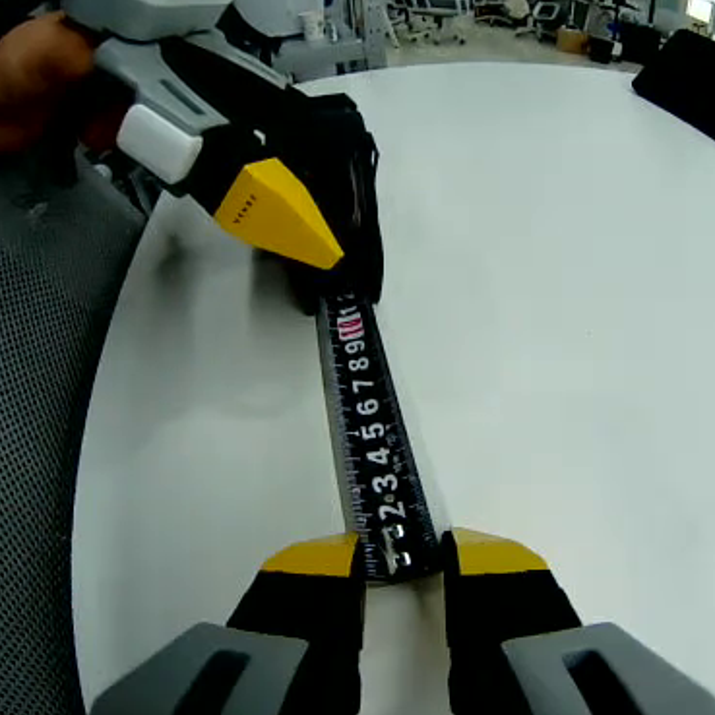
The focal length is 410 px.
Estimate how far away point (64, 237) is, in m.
0.20
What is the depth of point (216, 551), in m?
0.12
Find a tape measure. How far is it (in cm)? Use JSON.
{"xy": [378, 475], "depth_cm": 12.8}
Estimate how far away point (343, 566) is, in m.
0.08
